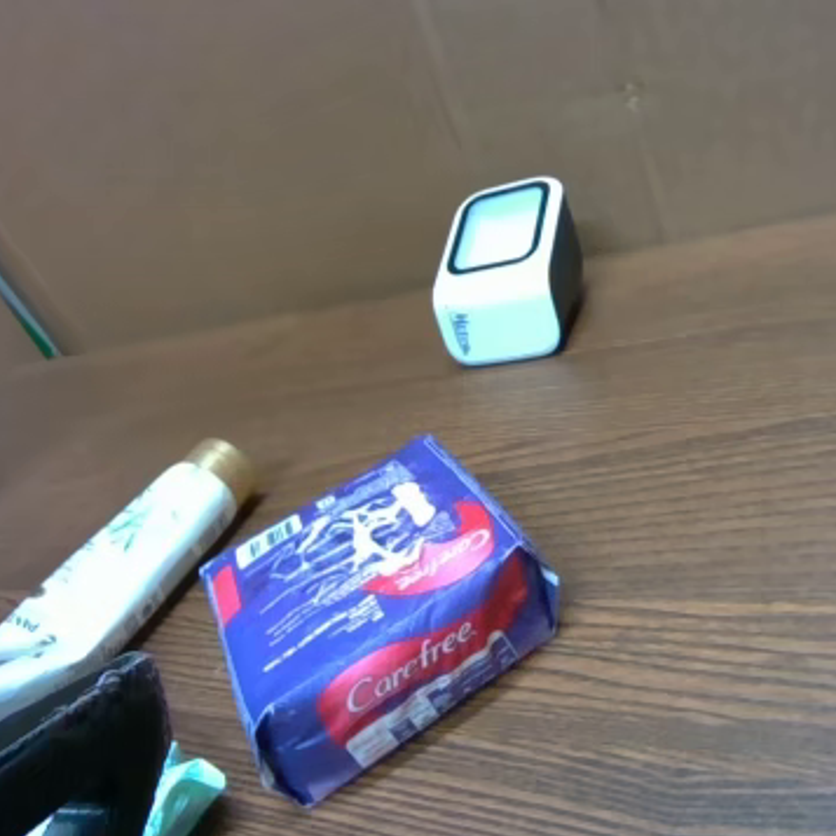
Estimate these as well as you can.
Should the camera pan right to bring the white tube to the centre of the shot? No.
Sweeping the white tube closer to the purple packet at <387, 598>: fingers go on which side of the white tube, left or right, in the camera view? Left.
